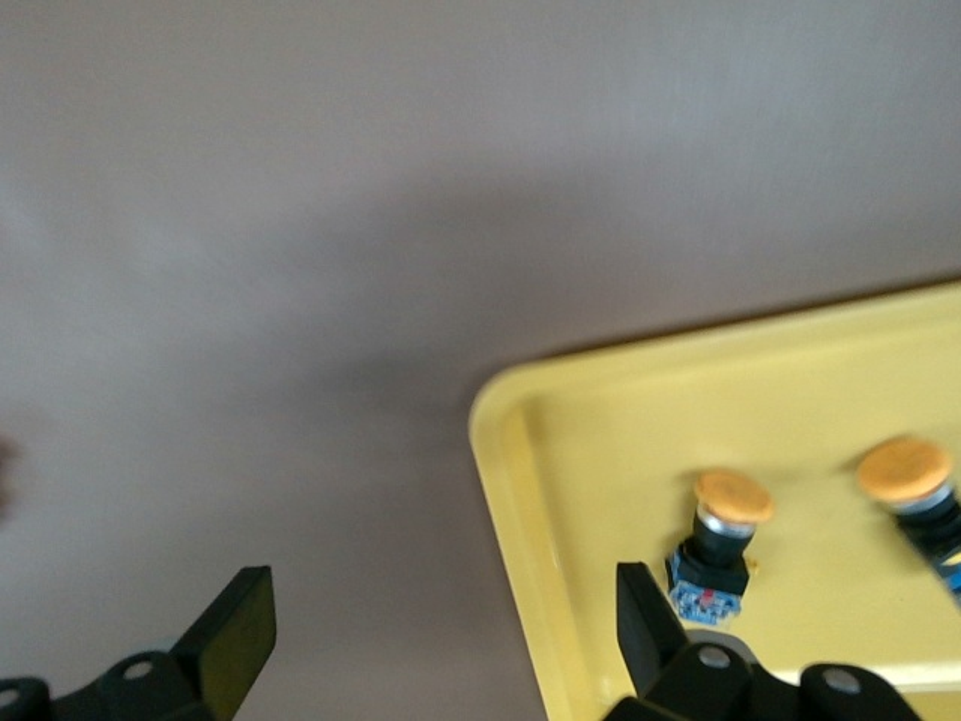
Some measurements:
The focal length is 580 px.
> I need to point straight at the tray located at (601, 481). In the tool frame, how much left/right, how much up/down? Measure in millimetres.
78 mm right, 26 mm down
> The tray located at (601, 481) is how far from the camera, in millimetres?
approx. 327 mm
